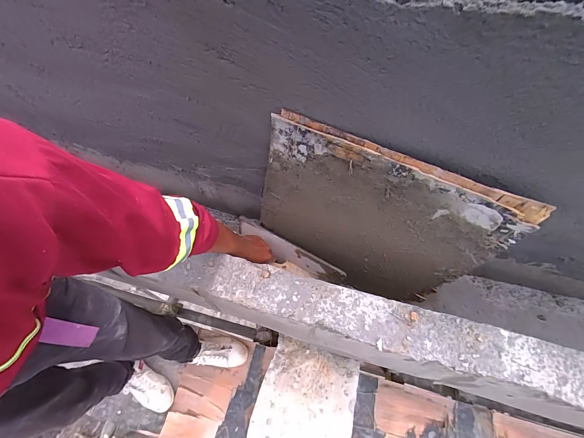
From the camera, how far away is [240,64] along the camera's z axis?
0.433m

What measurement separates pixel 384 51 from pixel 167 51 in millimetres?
339

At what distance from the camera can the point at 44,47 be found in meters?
0.502

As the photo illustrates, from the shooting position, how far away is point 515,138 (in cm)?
40.5

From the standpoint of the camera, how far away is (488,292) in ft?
2.726

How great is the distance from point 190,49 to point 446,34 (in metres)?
0.359

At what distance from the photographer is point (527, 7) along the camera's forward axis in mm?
280

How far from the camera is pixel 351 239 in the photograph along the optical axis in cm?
67.5

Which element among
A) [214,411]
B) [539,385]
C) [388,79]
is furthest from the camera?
[214,411]

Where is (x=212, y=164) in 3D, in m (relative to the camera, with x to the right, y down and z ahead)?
(-0.206, -0.142, 0.725)

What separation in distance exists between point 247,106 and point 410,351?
1.770 feet

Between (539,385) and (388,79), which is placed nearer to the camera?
(388,79)

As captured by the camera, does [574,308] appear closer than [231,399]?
Yes

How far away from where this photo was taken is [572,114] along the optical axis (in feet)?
1.149

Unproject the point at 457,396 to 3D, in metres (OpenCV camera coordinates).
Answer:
(0.652, 0.704, 1.097)

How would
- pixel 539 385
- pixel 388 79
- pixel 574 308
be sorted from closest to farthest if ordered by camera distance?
pixel 388 79
pixel 539 385
pixel 574 308

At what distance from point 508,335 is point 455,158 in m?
0.341

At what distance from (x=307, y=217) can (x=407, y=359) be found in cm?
35.8

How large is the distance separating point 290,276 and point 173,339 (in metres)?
0.463

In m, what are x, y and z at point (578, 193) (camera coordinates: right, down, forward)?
(0.477, -0.043, 0.462)

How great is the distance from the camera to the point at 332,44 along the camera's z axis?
0.366 meters

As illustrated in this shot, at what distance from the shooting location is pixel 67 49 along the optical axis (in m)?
0.498

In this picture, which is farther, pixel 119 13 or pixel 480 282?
pixel 480 282
